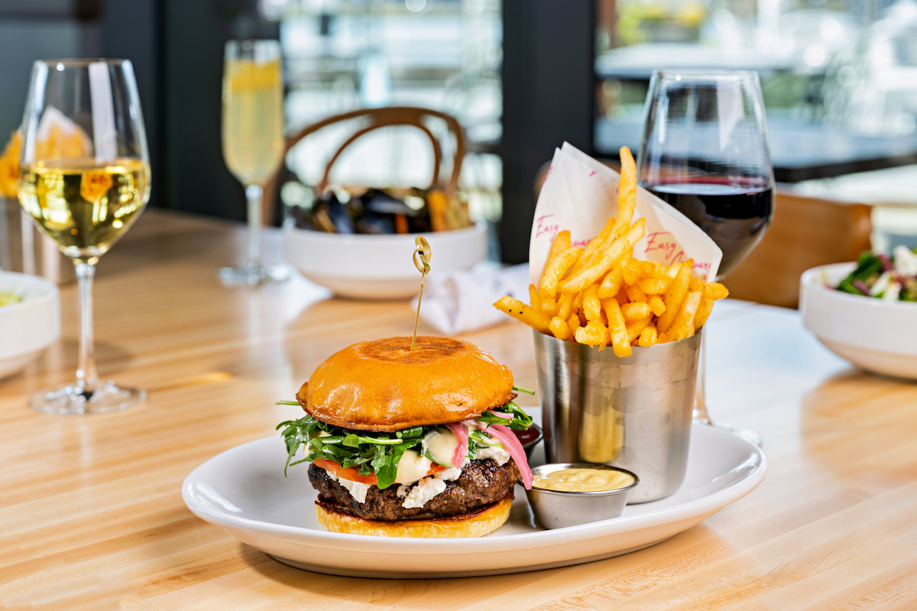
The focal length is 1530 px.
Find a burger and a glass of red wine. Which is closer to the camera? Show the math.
Burger: pixel (411, 439), depth ≈ 76.2 cm
Glass of red wine: pixel (711, 166), depth ≈ 94.8 cm
Compare the depths: 76.2 < 94.8
Closer to the camera: burger
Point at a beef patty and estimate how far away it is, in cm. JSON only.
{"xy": [443, 504], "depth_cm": 76.7}
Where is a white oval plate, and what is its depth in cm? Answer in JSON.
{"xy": [507, 549], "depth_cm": 73.3}
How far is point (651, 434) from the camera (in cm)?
83.8
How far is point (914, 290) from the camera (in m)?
1.116
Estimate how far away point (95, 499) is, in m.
0.874
